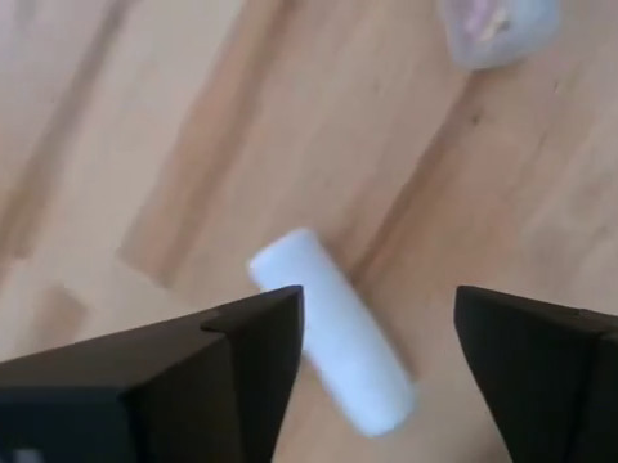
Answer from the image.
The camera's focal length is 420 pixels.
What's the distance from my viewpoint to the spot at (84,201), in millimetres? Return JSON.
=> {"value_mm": 194}
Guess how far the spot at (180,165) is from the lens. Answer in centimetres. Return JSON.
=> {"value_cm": 18.2}
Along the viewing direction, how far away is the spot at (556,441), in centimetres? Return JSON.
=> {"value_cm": 6.3}
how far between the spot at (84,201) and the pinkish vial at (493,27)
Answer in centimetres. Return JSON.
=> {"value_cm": 18.3}
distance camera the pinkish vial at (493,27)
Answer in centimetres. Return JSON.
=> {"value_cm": 14.5}
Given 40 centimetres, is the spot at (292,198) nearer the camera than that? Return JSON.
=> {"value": true}
